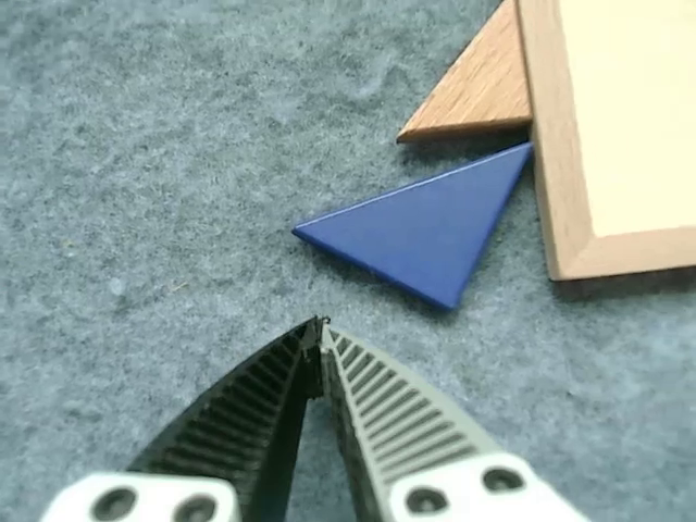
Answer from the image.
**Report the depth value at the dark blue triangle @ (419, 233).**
about 12.5 centimetres

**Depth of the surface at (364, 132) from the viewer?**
about 13.7 centimetres

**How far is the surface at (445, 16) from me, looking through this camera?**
about 13.5 centimetres

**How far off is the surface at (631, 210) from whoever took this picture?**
about 12.3 centimetres

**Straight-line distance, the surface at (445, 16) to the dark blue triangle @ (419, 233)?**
about 6.1 centimetres

